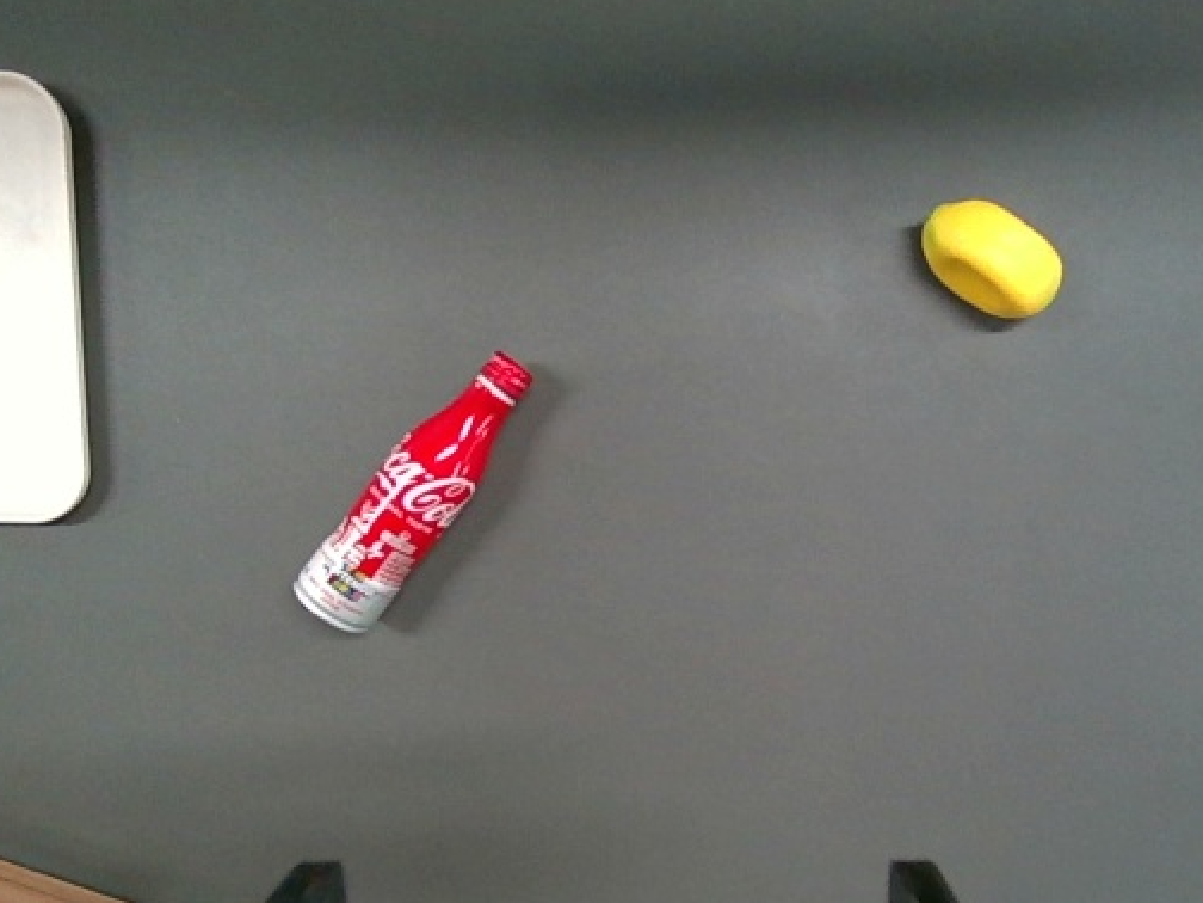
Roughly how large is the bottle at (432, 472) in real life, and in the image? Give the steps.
True size ≈ 20.2 cm
Opposite edges: (323, 618), (515, 362)
Size in the image = √((515 - 323)² + (618 - 362)²) = 320 px
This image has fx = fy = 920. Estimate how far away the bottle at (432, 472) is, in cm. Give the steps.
Depth = focal length × true size / size in the image = 920 × 20.2 / 320 = 58.1 cm
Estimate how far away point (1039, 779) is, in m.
0.614
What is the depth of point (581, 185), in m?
0.569
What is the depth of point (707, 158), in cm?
56.6
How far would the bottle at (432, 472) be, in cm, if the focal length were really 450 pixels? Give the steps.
Depth = focal length × true size / size in the image = 450 × 20.2 / 320 = 28.4 cm
